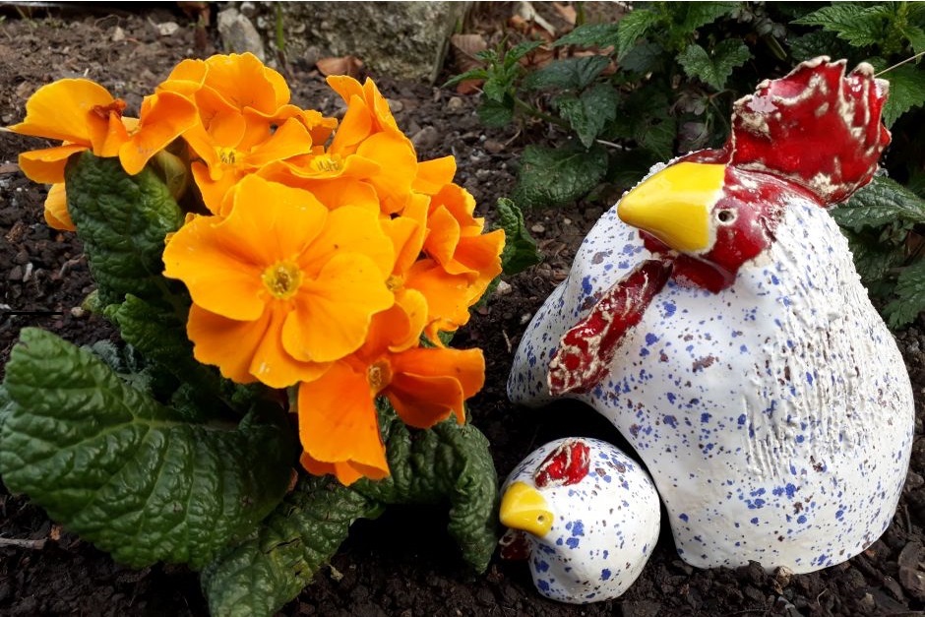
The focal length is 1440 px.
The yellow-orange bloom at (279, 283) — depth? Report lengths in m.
0.392 m
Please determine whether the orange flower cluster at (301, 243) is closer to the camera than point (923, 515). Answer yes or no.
yes
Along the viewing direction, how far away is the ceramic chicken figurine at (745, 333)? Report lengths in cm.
43.7 cm
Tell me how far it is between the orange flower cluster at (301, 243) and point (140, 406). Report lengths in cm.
7.2 cm
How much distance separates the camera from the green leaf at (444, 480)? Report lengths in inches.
17.9 in
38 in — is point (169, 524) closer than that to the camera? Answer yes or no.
yes
